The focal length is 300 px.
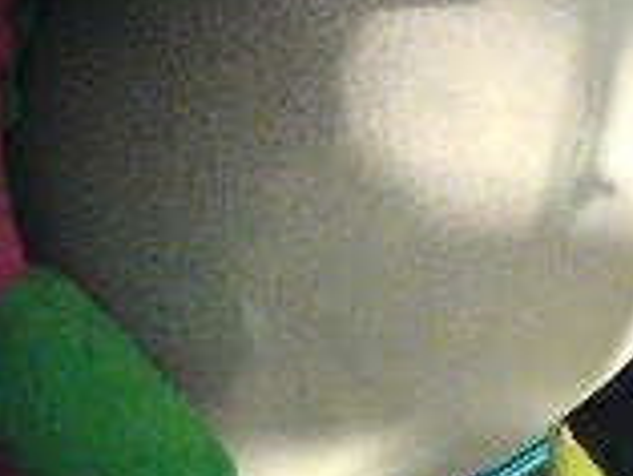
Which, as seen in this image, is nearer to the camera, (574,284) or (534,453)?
(574,284)

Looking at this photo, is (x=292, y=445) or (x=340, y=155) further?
(x=292, y=445)

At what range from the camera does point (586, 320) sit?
91mm

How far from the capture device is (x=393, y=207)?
6.9 centimetres

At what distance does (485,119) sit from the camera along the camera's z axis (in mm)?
62

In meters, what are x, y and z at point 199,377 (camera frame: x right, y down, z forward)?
(-0.035, 0.038, 0.083)

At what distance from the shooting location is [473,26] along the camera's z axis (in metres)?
0.054

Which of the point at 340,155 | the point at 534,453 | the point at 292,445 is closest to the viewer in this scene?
the point at 340,155

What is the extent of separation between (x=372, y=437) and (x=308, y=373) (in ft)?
0.136

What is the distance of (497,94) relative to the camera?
2.34 inches

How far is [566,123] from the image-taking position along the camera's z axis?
0.062 meters

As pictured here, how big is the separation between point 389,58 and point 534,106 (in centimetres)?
4.2

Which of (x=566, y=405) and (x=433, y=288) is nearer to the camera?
(x=433, y=288)

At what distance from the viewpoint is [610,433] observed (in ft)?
1.378

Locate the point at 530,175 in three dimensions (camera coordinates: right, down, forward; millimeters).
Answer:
(57, -17, 67)

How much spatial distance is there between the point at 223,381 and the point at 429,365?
61 mm

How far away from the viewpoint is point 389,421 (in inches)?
3.78

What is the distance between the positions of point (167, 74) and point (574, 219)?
11.8cm

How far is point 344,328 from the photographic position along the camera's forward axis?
0.080 m

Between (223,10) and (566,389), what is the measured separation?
0.191m

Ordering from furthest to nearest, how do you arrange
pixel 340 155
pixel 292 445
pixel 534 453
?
1. pixel 534 453
2. pixel 292 445
3. pixel 340 155

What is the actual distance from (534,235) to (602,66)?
0.199 feet

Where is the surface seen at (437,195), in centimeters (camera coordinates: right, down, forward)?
(2.9, -1.0, 6.8)
